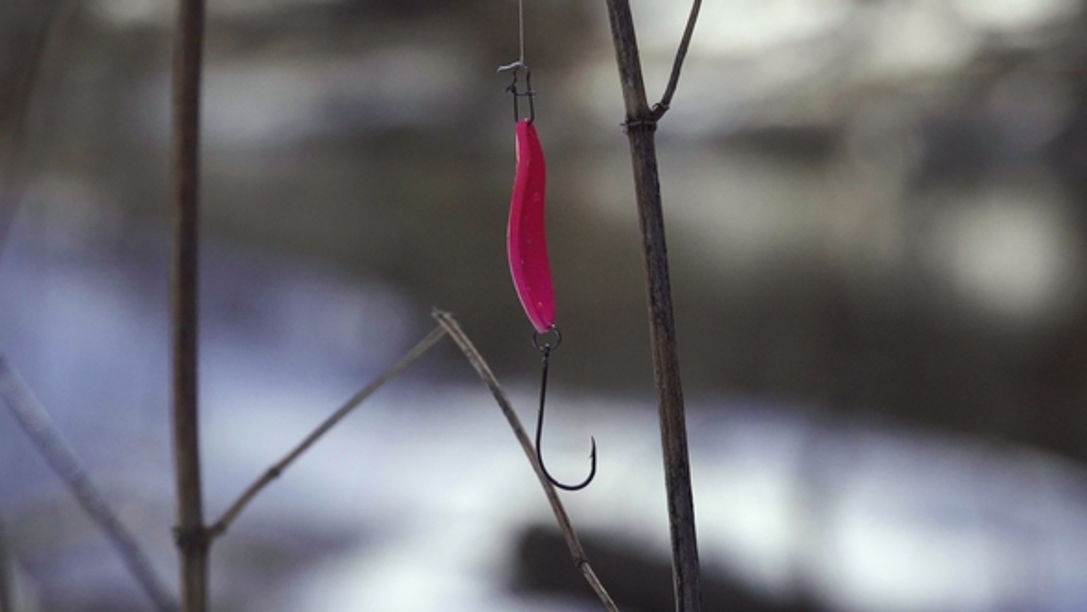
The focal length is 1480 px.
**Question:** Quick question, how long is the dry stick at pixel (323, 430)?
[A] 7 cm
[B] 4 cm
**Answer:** A

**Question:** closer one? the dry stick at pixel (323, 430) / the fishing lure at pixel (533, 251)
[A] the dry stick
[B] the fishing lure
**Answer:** B

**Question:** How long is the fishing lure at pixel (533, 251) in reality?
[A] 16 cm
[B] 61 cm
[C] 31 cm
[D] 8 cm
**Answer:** D

